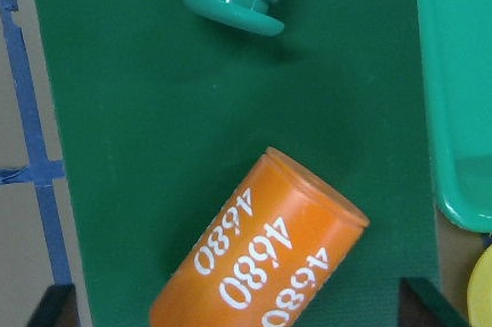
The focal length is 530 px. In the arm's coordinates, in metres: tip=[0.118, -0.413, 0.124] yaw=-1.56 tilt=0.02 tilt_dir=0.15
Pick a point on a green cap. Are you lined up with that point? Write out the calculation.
Green cap: pixel (236, 7)
Going straight down, the gripper lands at: (231, 274)
Error right in the picture ≈ 0.005 m
Error up in the picture ≈ 0.089 m
Picture right, in the arm's axes = (cos(yaw), sin(yaw)) = (cos(-1.56), sin(-1.56)) = (0.011, -1.000)
Picture up, in the arm's axes = (-sin(yaw), cos(yaw)) = (1.000, 0.011)
Move = error right * picture right + error up * picture up = 0.005 * (0.011, -1.000) + 0.089 * (1.000, 0.011) = (0.089, -0.004) m
Target = tip + move = (0.118, -0.413) + (0.089, -0.004) = (0.207, -0.417) m
Length of the move = sqrt(0.089^2 + (-0.004)^2) = 0.089 m
Lined up (within 0.02 m)? 0.089 >= 0.02, so no
